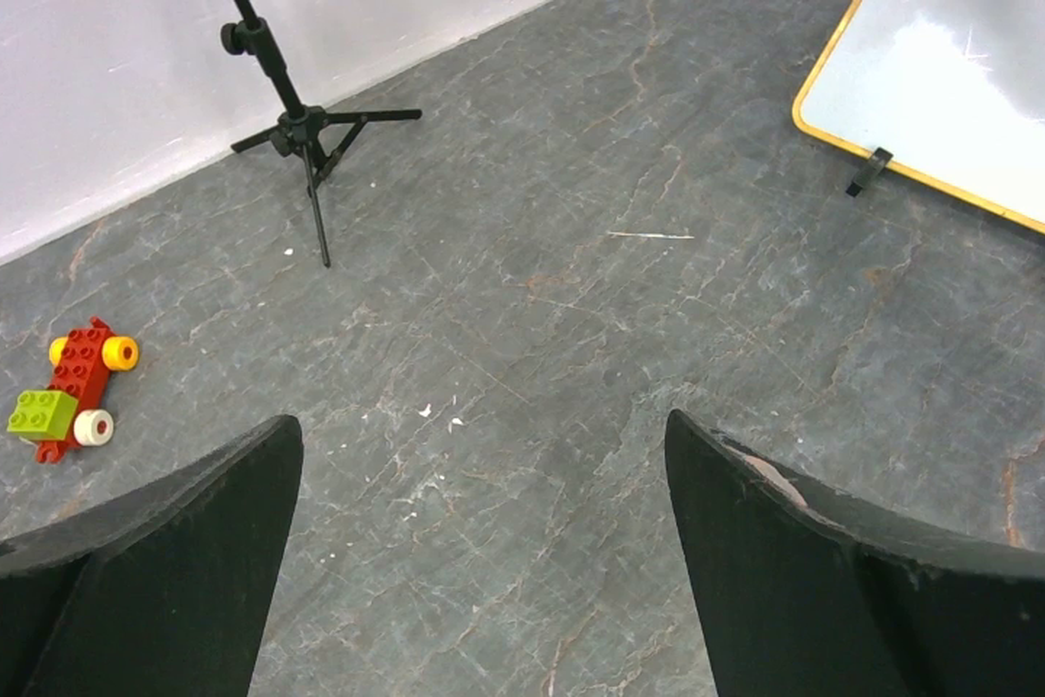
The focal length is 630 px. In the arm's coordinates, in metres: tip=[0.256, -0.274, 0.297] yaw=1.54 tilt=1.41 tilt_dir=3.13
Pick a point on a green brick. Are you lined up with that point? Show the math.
Green brick: pixel (41, 420)
Spot straight below the gripper: (537, 605)
Offset right in the picture ~ -0.344 m
Offset up in the picture ~ 0.120 m
Picture right, in the arm's axes = (cos(yaw), sin(yaw)) = (cos(1.54), sin(1.54)) = (0.031, 1.000)
Picture up, in the arm's axes = (-sin(yaw), cos(yaw)) = (-1.000, 0.031)
Move = offset right * picture right + offset up * picture up = -0.344 * (0.031, 1.000) + 0.120 * (-1.000, 0.031) = (-0.131, -0.340) m
Target = tip + move = (0.256, -0.274) + (-0.131, -0.340) = (0.125, -0.614) m
Distance to move = sqrt((-0.131)**2 + (-0.340)**2) = 0.364 m
Lined up (within 0.02 m)? 0.364 >= 0.02, so no
